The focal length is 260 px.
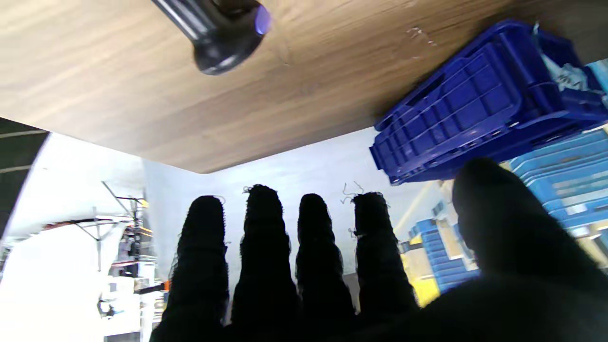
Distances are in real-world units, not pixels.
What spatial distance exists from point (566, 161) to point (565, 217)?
115 millimetres

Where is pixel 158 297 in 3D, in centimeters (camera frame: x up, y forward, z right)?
(-33.4, 66.4, -38.7)

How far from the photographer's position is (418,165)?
419 millimetres

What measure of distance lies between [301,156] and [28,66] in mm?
476

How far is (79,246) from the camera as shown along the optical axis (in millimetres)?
2736

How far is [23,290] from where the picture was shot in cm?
280.0

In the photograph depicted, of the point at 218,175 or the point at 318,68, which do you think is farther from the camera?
the point at 218,175

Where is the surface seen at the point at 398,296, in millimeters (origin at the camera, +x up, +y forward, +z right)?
(-48, 96, 33)

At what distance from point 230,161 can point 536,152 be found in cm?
66.0

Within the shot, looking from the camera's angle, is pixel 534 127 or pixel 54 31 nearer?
pixel 54 31

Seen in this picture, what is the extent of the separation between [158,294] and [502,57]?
84.2cm

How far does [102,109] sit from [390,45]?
41.0 centimetres

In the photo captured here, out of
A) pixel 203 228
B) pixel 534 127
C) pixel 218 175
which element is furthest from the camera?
pixel 218 175

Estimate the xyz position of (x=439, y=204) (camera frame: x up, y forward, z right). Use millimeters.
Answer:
(-80, 557, 281)

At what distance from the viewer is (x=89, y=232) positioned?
2.720m

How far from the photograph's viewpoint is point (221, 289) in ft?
0.304

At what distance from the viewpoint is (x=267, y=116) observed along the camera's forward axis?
46.6cm

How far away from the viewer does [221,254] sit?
101 mm

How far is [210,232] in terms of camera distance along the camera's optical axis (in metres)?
0.102

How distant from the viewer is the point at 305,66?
14.12 inches

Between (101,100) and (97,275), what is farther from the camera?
(97,275)

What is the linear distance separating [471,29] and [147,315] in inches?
36.15

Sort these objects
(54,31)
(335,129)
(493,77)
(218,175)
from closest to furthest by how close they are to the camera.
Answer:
(54,31)
(493,77)
(335,129)
(218,175)
